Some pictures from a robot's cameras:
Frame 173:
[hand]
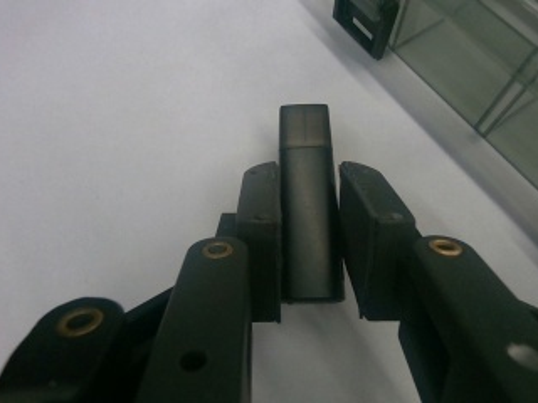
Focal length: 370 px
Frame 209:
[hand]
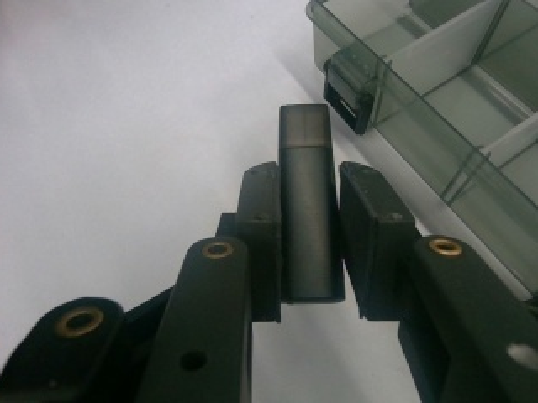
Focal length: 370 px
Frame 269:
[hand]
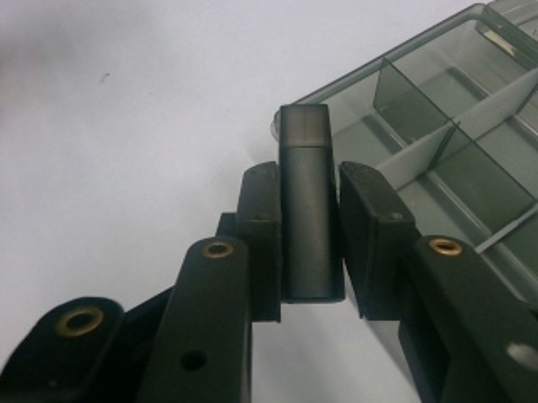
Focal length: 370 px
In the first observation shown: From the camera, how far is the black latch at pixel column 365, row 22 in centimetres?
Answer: Approximately 13.2 cm
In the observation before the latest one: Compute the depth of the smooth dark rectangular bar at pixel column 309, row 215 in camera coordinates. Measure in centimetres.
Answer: Approximately 10.2 cm
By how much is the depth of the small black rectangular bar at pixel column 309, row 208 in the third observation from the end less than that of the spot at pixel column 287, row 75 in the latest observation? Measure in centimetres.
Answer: 12.9 cm
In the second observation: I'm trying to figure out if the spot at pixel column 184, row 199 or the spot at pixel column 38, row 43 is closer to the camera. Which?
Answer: The spot at pixel column 184, row 199
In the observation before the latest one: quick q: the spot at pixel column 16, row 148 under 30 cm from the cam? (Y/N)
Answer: Y
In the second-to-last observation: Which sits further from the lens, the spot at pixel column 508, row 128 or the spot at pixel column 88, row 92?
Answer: The spot at pixel column 88, row 92
